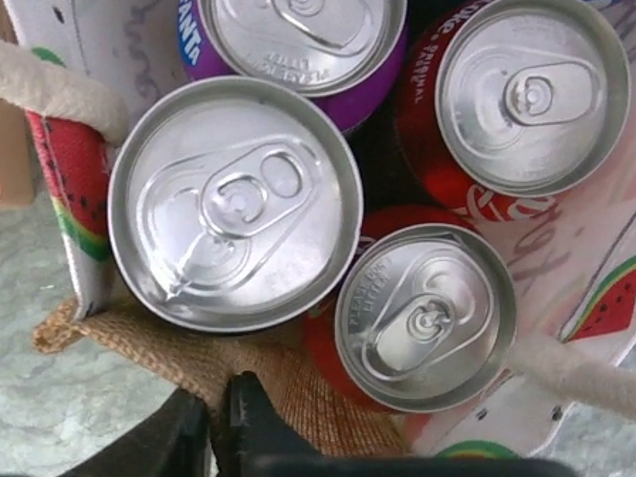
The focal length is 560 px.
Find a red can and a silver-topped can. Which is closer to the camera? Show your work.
Red can: pixel (513, 88), depth ≈ 14.7 cm
Silver-topped can: pixel (236, 207), depth ≈ 11.6 cm
Depths: 11.6 < 14.7
Closer: silver-topped can
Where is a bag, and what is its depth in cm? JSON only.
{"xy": [598, 261], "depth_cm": 16.0}
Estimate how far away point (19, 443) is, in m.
0.274
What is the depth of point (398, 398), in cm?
16.0
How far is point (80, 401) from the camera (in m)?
0.273
